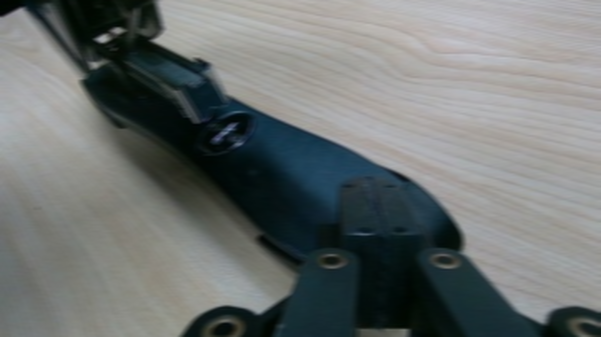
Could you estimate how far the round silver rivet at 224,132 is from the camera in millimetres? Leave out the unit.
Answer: 155
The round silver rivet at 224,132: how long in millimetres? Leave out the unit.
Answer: 26
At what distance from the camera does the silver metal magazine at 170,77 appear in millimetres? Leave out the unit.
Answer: 141
